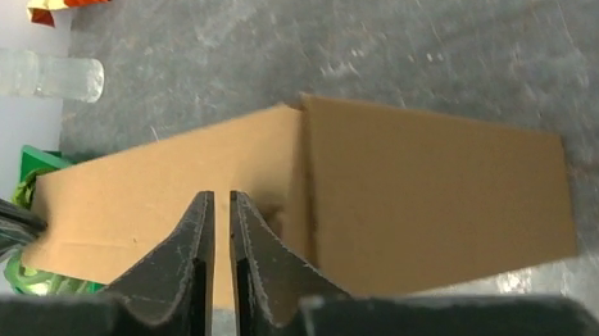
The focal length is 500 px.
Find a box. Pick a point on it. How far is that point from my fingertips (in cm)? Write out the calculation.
Where the fingertips would meet: pixel (221, 202), depth ≈ 14.9 cm
Box: pixel (398, 200), depth ≈ 15.9 cm
Forward = object depth − fingertip depth = 15.9 − 14.9 = 1.0 cm
Right of the fingertips ≈ 5.6 cm
Down from the fingertips ≈ 0.1 cm
Distance = √(forward² + right² + down²) = √(1.0² + 5.6² + 0.1²) = 5.7 cm
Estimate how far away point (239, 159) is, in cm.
15.8
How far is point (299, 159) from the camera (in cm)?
14.1
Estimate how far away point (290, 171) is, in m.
0.139
